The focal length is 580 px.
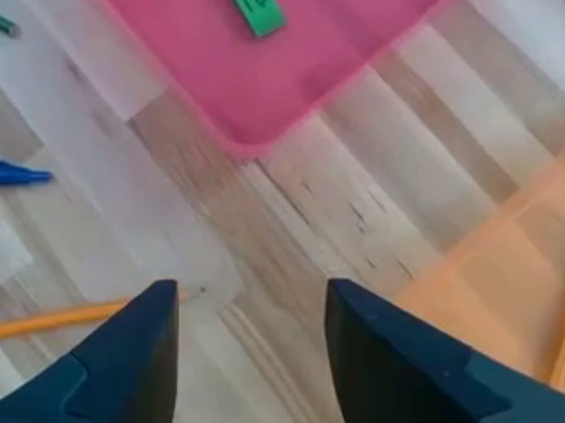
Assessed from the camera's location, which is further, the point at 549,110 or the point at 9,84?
the point at 549,110

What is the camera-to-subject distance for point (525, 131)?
351mm

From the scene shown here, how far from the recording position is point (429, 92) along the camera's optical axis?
349mm

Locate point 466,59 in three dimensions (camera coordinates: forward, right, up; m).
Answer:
(0.354, 0.107, 0.090)

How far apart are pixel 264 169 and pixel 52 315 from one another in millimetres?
145

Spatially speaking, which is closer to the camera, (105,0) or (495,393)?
(495,393)

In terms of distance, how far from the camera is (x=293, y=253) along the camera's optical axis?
12.84 inches

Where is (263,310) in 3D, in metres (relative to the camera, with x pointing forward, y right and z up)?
(0.319, -0.012, -0.055)

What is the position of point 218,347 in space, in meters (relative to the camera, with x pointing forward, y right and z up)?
(0.313, -0.035, -0.075)

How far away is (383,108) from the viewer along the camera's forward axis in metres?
0.345

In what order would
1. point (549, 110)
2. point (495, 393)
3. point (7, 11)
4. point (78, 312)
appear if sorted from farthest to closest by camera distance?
point (549, 110) → point (7, 11) → point (78, 312) → point (495, 393)

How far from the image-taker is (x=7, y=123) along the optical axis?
0.319m

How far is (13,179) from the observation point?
311 millimetres

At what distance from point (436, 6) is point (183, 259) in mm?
201

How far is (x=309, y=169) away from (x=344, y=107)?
0.140 ft

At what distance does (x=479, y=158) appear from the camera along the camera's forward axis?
346mm

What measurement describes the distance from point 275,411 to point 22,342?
0.471ft

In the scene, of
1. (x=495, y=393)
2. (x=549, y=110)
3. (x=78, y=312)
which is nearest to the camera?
(x=495, y=393)

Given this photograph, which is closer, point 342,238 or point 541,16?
point 342,238

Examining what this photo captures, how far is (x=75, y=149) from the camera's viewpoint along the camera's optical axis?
0.322 meters

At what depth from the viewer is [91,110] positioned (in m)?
0.326

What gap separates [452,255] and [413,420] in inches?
10.72
